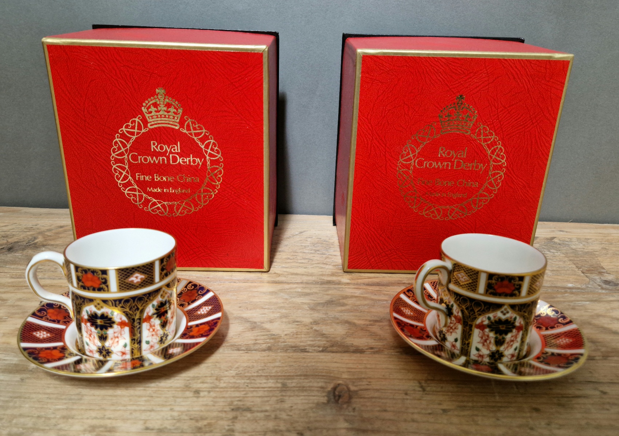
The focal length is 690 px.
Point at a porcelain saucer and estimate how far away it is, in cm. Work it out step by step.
Position in the image: (67, 360)
Opposite edges: (21, 349), (220, 321)
Apparent size = sqrt((220 - 21)**2 + (349 - 321)**2) = 201 px
Real size ~ 11.6 cm
Depth = focal length * real size / apparent size = 690 * 11.6 / 201 = 39.8 cm
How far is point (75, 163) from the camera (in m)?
0.482
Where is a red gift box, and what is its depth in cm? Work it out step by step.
Position in the image: (171, 137)
Opposite edges: (78, 33), (269, 263)
Apparent size = sqrt((269 - 78)**2 + (263 - 33)**2) = 299 px
Real size ~ 20.7 cm
Depth = focal length * real size / apparent size = 690 * 20.7 / 299 = 47.8 cm
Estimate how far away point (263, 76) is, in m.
0.463
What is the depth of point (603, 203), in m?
0.640
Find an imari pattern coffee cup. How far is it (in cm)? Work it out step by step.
Position in the image: (116, 290)
Opposite edges: (43, 251), (174, 333)
Apparent size = sqrt((174 - 43)**2 + (333 - 251)**2) = 155 px
Real size ~ 8.7 cm
Depth = focal length * real size / apparent size = 690 * 8.7 / 155 = 38.7 cm
